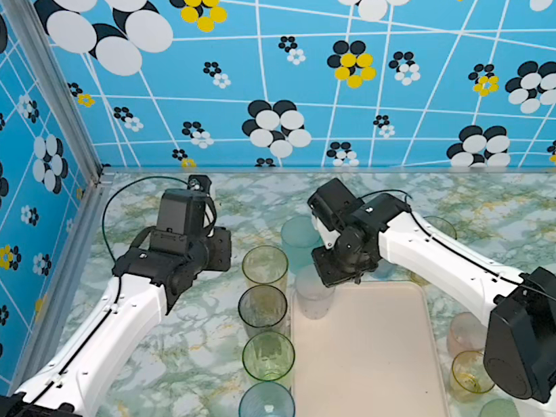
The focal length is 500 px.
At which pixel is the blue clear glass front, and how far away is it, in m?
(266, 416), 0.855 m
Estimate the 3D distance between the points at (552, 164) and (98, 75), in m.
1.097
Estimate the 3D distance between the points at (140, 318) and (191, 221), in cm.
16.0
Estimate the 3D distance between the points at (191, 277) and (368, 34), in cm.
63.0
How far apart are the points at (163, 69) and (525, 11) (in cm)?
73.4
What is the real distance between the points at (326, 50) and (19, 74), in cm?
60.3
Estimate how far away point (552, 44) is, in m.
1.010
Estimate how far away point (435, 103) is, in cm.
113.0
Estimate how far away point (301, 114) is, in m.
1.158
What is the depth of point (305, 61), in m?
1.049
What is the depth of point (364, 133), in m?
1.197
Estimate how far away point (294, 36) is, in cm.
101.0
